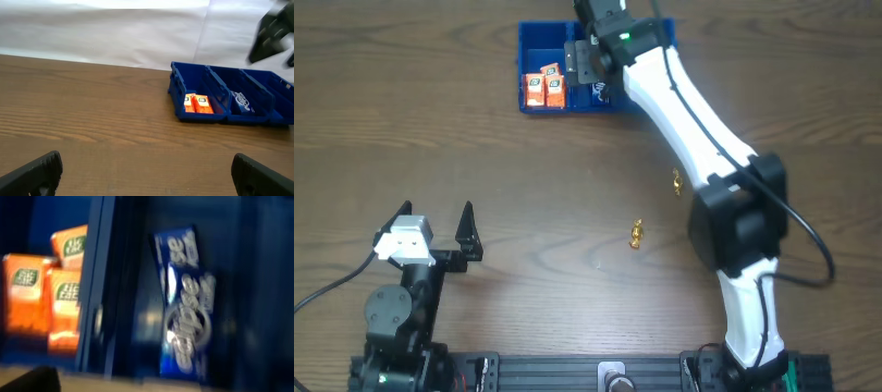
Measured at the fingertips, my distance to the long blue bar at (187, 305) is 93 millimetres.
